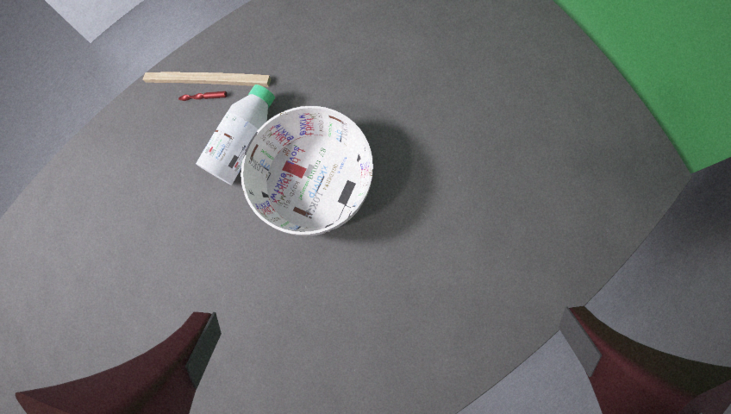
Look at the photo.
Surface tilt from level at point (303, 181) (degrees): 0°
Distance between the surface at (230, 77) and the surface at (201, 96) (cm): 5 cm
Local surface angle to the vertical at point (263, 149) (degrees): 13°
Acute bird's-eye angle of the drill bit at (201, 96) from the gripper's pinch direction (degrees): 2°
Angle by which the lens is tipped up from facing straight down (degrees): 11°
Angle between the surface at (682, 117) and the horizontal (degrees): 90°
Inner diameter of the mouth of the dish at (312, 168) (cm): 13 cm
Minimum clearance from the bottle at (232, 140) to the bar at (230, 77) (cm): 2 cm
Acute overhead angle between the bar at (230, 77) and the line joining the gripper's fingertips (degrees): 9°
